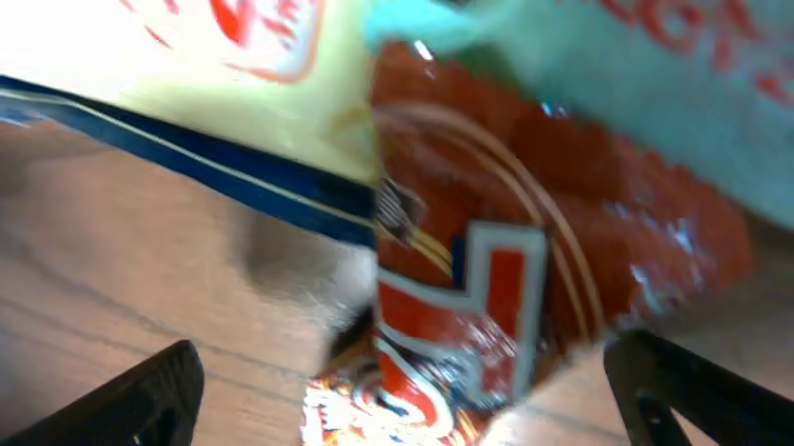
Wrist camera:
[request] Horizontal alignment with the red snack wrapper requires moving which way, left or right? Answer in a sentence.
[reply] That's right.
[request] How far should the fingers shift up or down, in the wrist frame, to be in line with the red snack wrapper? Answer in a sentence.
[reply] Go 0.041 m up.
